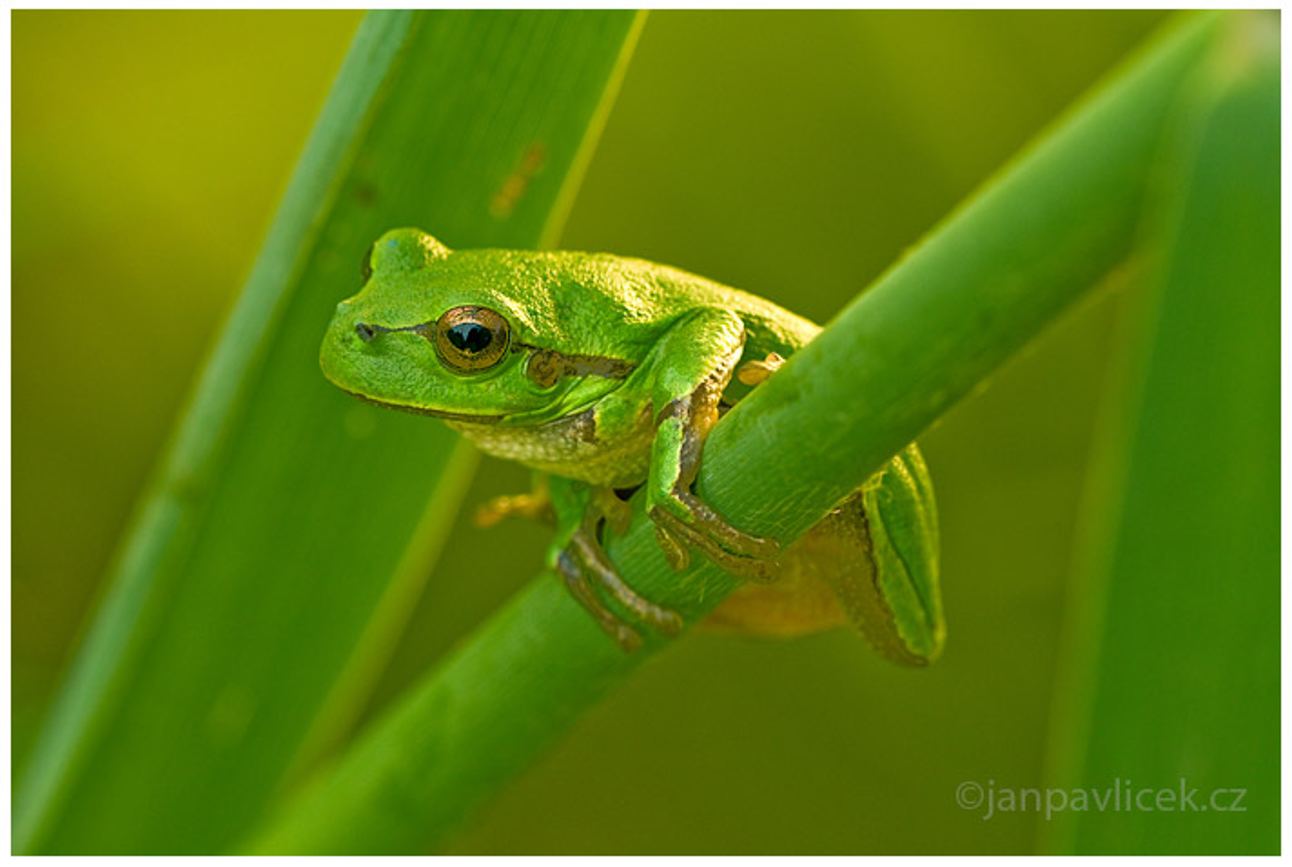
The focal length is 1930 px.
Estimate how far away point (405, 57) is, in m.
0.11
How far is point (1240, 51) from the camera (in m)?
0.08
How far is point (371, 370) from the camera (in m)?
0.12
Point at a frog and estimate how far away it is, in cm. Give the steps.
Position in the image: (630, 430)
Edge pixels: (363, 262), (940, 621)
Span in the image = sqrt((940 - 363)^2 + (621 - 262)^2) = 680 px
Actual span ≈ 4.3 cm
Depth = focal length * actual span / span in the image = 1930 * 4.3 / 680 = 12.2 cm
